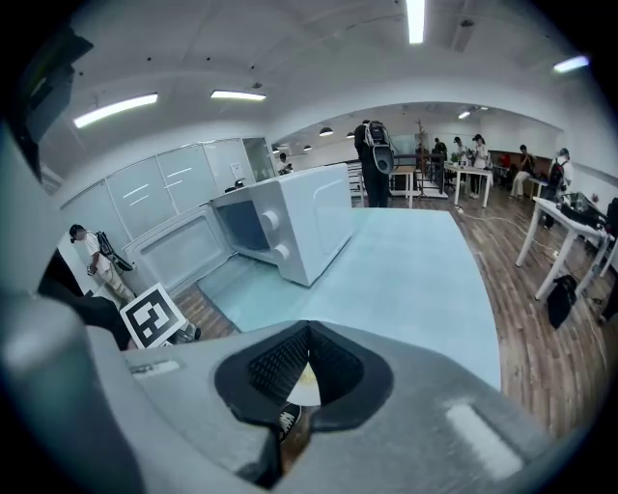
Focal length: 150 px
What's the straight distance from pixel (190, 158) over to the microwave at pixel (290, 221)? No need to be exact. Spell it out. one hundred forty-four inches
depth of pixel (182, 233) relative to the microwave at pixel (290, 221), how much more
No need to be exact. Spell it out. six inches
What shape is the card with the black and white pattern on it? The patterned card is square.
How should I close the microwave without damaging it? Swing the door gently on its hinge and push it shut softly, keeping anything out of its way.
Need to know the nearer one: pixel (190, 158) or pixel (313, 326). pixel (313, 326)
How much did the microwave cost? Can't tell from the photo.
